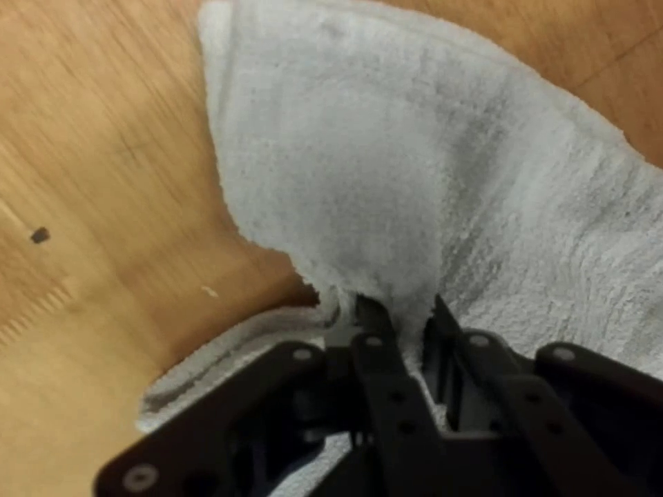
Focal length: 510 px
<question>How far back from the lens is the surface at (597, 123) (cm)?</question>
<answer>16.9 cm</answer>
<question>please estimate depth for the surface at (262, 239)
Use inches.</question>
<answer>6.4 in</answer>
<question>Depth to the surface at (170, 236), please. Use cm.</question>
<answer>16.4 cm</answer>
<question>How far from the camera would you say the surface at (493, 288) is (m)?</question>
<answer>0.174 m</answer>
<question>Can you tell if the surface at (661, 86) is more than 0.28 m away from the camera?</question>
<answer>no</answer>
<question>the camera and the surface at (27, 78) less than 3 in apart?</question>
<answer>no</answer>
